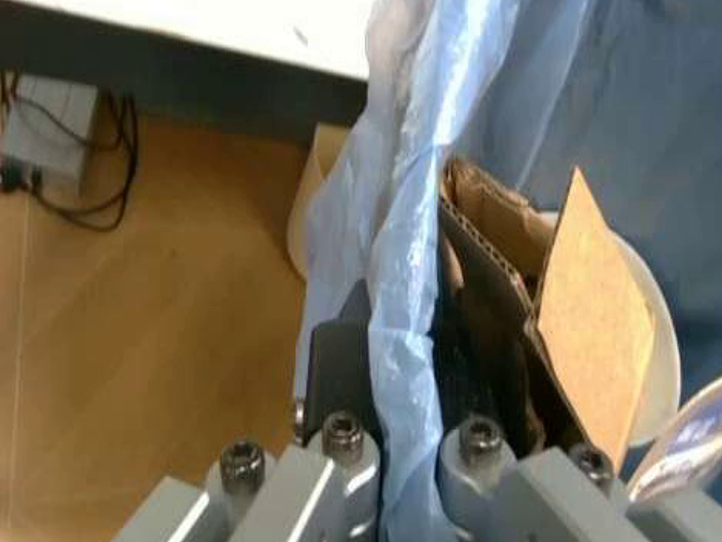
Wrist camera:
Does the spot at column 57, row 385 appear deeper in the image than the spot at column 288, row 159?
No.
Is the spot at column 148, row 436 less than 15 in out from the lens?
No.
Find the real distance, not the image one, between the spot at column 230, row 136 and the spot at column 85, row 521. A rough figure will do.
27 in.
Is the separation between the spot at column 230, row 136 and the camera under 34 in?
No.
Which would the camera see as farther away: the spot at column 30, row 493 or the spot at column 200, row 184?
The spot at column 200, row 184.
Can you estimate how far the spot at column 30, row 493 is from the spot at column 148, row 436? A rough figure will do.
7 in.
